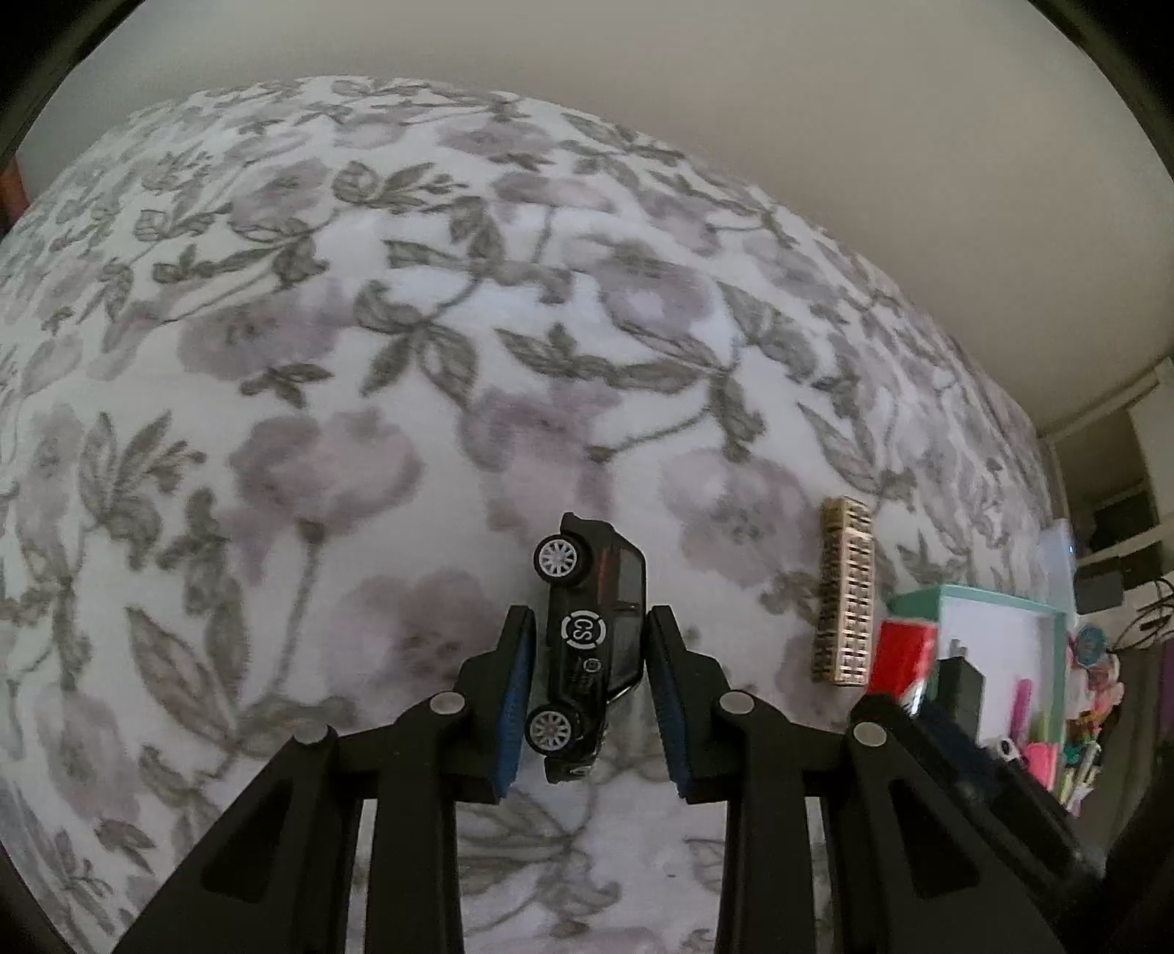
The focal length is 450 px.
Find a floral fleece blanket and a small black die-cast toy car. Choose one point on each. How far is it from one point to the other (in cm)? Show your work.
Floral fleece blanket: at (323, 339), depth ≈ 14.1 cm
Small black die-cast toy car: at (593, 571), depth ≈ 11.4 cm
Offset in the image plane ≈ 12.8 cm
Depth offset = 14.1 − 11.4 = 2.7 cm
Total distance = √(offset in the image plane² + depth offset²) = √(12.8² + 2.7²) = 13.1 cm
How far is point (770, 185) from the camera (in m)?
0.292
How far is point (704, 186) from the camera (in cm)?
24.8
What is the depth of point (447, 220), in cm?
17.5
